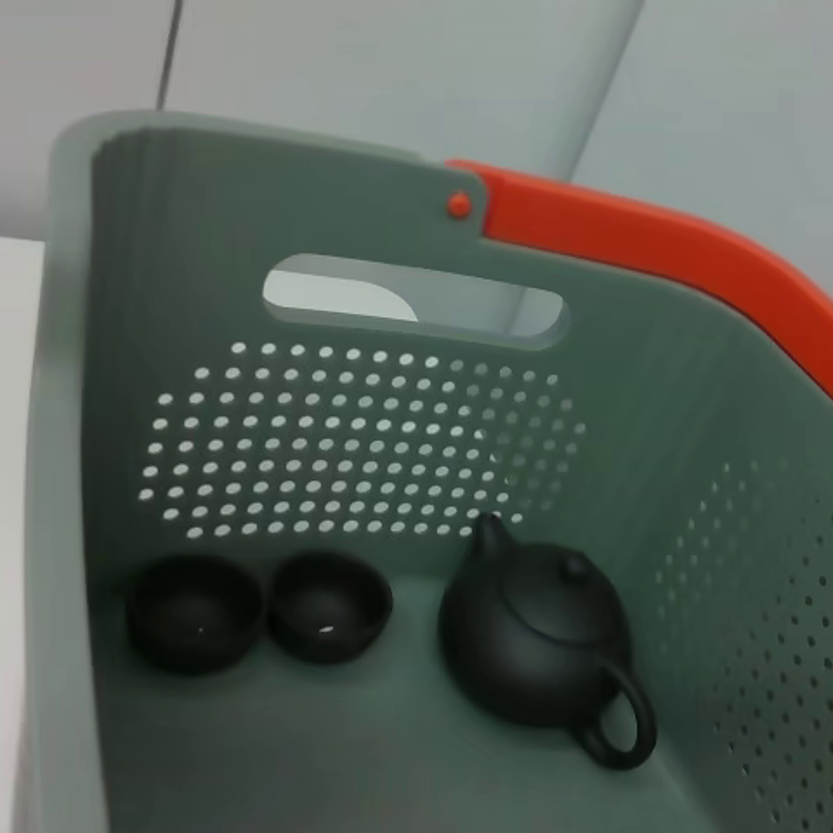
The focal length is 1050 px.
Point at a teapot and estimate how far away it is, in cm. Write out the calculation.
Location: (533, 625)
Endpoints: (448, 590), (639, 682)
Size in pixels = √((639 - 448)² + (682 - 590)²) = 212 px
Real size ≈ 8.6 cm
Depth = focal length × real size / size in pixels = 1050 × 8.6 / 212 = 42.6 cm
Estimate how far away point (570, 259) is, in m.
0.38
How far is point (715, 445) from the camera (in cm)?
41.8
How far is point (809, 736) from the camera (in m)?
0.37
